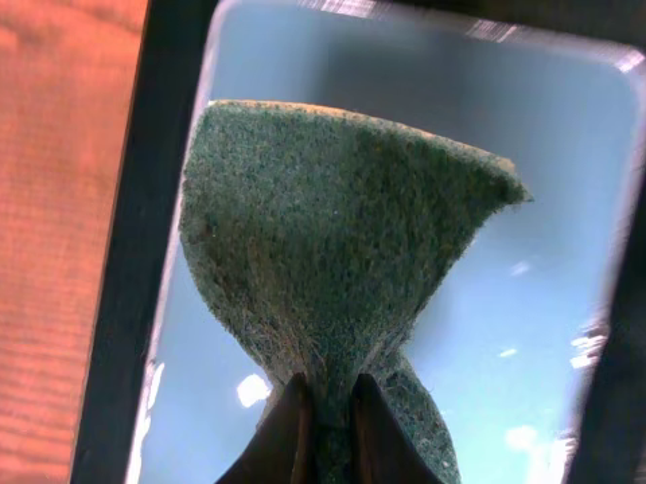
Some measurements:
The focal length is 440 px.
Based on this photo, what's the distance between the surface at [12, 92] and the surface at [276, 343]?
17.3 centimetres

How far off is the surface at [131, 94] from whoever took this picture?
18.0 centimetres

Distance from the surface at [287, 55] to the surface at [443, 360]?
13.6 centimetres

